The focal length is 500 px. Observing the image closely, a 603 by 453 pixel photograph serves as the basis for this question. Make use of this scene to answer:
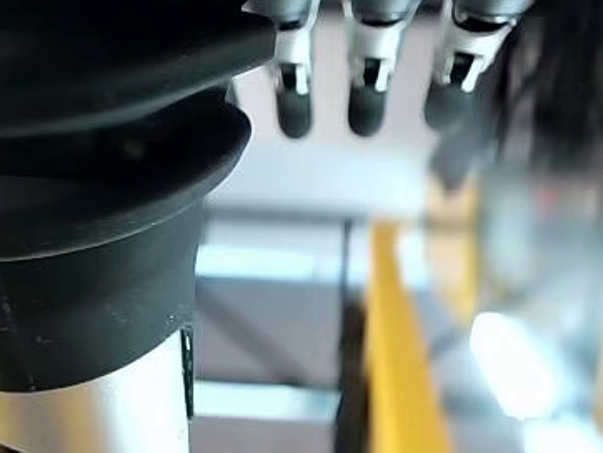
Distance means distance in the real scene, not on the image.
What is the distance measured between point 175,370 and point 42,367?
24mm

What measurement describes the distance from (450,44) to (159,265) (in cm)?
11.8

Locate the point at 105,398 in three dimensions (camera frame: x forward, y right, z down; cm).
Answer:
(8.2, -3.1, 2.7)

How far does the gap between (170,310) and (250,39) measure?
46 millimetres

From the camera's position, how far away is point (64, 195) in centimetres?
6.0

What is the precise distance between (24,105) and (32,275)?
27 mm

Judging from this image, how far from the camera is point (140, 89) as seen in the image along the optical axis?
0.177ft

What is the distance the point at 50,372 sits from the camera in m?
0.077

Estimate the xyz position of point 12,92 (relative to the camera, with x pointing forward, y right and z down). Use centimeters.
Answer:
(4.8, -2.8, -1.3)

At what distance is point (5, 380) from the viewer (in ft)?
0.252

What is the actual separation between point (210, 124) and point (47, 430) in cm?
5.5

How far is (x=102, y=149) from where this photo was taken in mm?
61

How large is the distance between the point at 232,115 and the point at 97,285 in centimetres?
3.1

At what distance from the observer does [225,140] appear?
7.2cm

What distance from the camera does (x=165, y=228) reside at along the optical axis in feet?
0.246

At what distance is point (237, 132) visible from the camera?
0.074 metres

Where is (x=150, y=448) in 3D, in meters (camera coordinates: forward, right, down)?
(0.091, -0.026, 0.038)

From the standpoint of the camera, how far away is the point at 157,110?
64mm
